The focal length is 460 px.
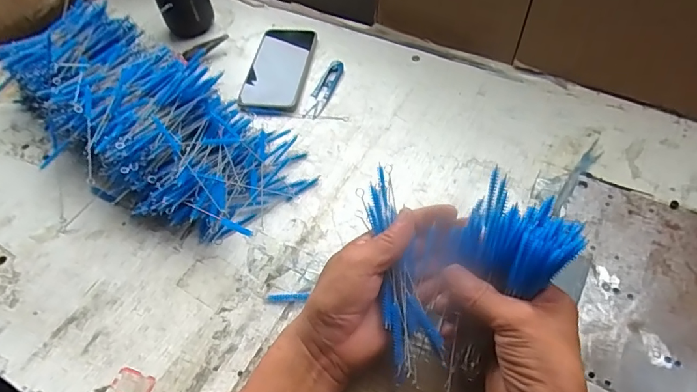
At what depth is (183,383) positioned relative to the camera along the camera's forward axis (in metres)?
0.39

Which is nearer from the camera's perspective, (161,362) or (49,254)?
(161,362)

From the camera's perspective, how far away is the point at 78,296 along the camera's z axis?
0.45m

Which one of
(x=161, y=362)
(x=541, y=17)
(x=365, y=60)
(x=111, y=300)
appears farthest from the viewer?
(x=365, y=60)

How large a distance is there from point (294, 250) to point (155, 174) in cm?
16.7

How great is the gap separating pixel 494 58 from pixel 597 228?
0.969ft

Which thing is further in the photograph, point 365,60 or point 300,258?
point 365,60

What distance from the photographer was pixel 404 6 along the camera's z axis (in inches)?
26.78

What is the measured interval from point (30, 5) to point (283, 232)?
656 mm

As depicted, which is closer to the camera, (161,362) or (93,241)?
(161,362)

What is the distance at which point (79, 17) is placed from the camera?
0.63m

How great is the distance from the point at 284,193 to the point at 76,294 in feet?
0.74

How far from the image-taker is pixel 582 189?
473mm

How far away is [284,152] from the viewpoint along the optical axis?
53.2 cm

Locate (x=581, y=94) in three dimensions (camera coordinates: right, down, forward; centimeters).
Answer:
(29.0, -12.6, 57.6)

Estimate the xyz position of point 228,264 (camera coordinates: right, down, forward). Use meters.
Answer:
(-0.120, 0.068, 0.460)

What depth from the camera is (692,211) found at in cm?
45.4

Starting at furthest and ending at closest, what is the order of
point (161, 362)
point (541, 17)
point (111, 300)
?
point (541, 17), point (111, 300), point (161, 362)

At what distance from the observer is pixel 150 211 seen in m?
0.47

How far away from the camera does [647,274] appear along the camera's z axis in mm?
412

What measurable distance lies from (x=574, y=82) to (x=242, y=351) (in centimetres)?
51.2

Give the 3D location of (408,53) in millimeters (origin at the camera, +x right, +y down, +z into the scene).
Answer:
(85, -200, 648)

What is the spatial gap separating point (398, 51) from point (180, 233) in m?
0.39
